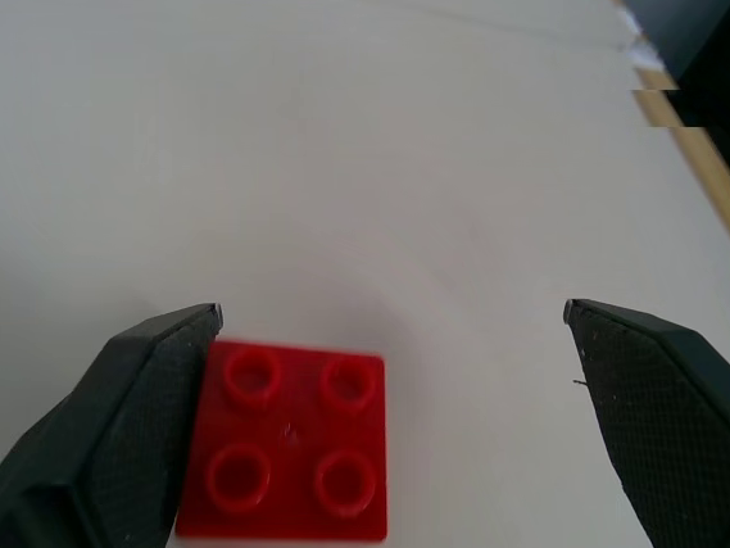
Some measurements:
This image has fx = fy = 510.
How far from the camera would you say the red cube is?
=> 3 in
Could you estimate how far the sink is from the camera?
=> sink not visible
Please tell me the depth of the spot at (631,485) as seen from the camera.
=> 3 in
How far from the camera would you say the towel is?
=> not in view
